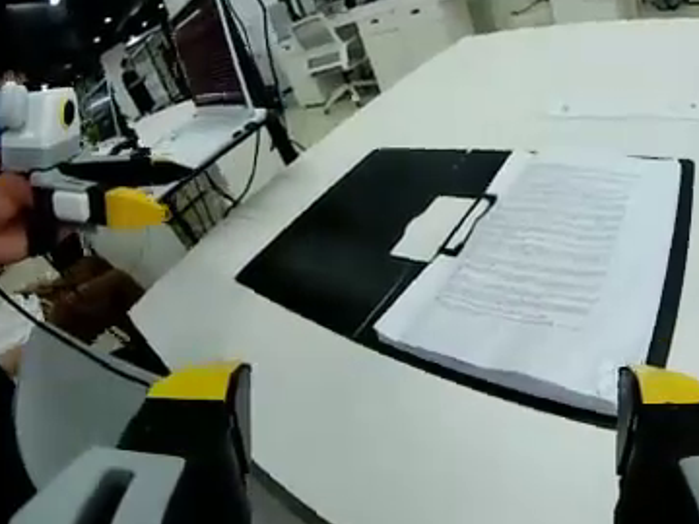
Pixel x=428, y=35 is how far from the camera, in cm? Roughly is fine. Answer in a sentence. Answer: From the look of it, pixel x=428, y=35 is 240 centimetres from the camera.
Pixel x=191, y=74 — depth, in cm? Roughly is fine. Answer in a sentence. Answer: Pixel x=191, y=74 is at a depth of 78 centimetres.
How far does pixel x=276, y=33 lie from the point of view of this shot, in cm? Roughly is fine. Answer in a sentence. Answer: In this image, the depth of pixel x=276, y=33 is roughly 341 centimetres.
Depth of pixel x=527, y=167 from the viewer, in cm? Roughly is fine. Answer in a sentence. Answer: Along the camera's viewing axis, pixel x=527, y=167 is 44 centimetres out.
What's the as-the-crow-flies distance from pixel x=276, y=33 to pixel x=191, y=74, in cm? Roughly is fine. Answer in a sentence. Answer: Pixel x=276, y=33 and pixel x=191, y=74 sit about 316 centimetres from each other.
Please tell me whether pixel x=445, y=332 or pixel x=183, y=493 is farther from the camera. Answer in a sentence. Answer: From the camera's viewpoint, the farther of pixel x=445, y=332 and pixel x=183, y=493 is pixel x=445, y=332.
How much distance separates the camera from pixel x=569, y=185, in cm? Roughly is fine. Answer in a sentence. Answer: The distance between the lens and pixel x=569, y=185 is 38 centimetres.
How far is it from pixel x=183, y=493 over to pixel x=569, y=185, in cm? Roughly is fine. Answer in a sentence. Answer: The 3D distance between pixel x=183, y=493 and pixel x=569, y=185 comes to 42 centimetres.
